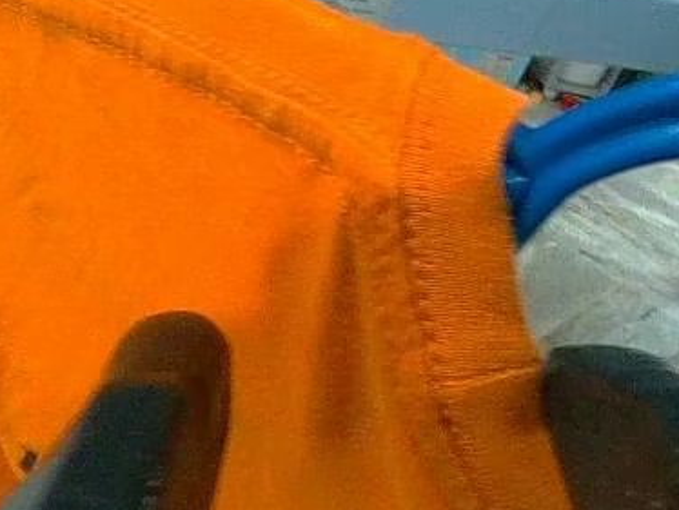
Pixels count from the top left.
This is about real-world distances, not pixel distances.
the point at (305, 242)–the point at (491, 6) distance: 325 millimeters
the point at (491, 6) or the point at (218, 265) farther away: the point at (491, 6)
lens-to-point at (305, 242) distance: 102 millimeters
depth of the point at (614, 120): 92 millimeters
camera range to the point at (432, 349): 93 millimeters
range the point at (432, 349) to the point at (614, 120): 36 millimeters
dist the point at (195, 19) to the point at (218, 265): 37 millimeters
